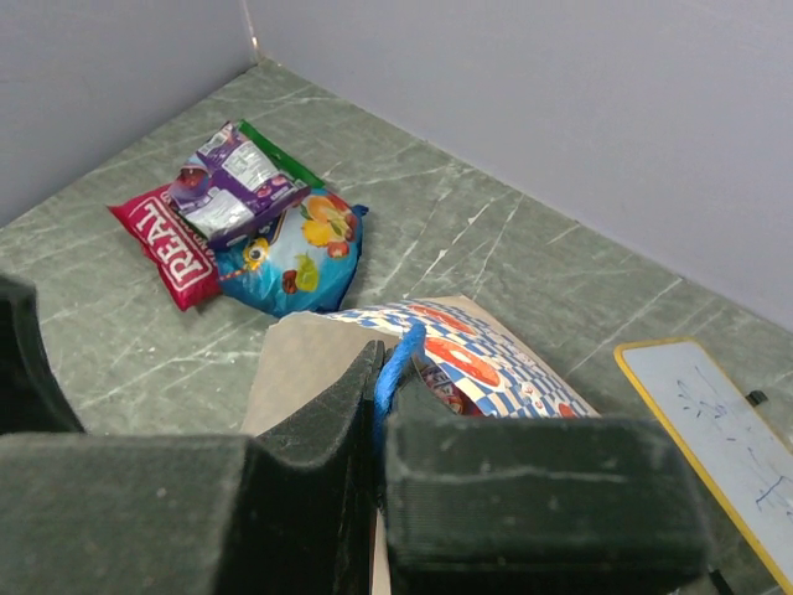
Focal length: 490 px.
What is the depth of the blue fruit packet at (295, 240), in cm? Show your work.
True size ≈ 17.1 cm
Edge pixels: (264, 312), (318, 188)
Size in pixels = √((318 - 264)² + (312 - 188)²) = 135 px
Distance = focal length · true size / size in pixels = 490 · 17.1 / 135 = 62.1 cm
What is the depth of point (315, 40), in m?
0.781
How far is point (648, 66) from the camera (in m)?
0.504
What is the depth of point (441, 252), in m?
0.657
